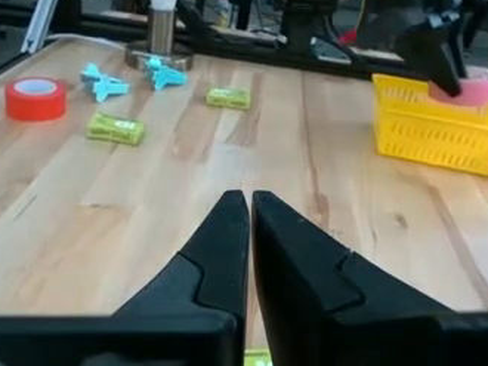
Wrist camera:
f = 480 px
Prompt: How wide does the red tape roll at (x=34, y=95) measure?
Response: around 5.7 cm

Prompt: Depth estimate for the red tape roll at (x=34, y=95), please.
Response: around 48.1 cm

